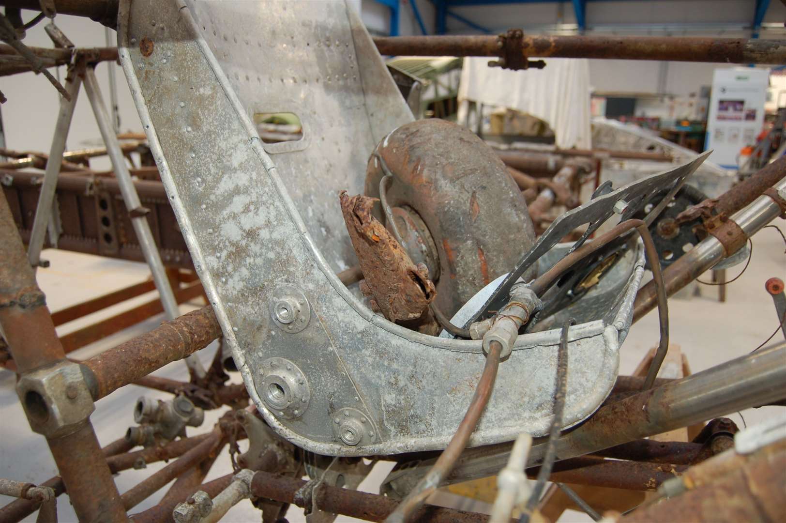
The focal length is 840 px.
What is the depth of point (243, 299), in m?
1.193
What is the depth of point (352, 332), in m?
1.145
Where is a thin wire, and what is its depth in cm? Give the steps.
Position in the image: (553, 426)
Edges: (526, 522), (572, 319)
Size in pixels = √((572 - 526)² + (522 - 319)²) = 208 px
True size ≈ 22.2 cm
Depth = focal length × true size / size in pixels = 840 × 22.2 / 208 = 89.7 cm
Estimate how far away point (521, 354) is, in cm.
106.5
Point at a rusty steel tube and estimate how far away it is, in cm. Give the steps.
Position in the image: (454, 443)
Edges: (404, 521), (501, 345)
Size in pixels = √((501 - 404)² + (521 - 345)²) = 201 px
True size ≈ 21.8 cm
Depth = focal length × true size / size in pixels = 840 × 21.8 / 201 = 91.1 cm
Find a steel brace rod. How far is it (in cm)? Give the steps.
Position in the image: (135, 207)
Edges: (85, 69), (196, 375)
Size in pixels = √((196 - 85)² + (375 - 69)²) = 326 px
True size ≈ 71.7 cm
Depth = focal length × true size / size in pixels = 840 × 71.7 / 326 = 184.7 cm
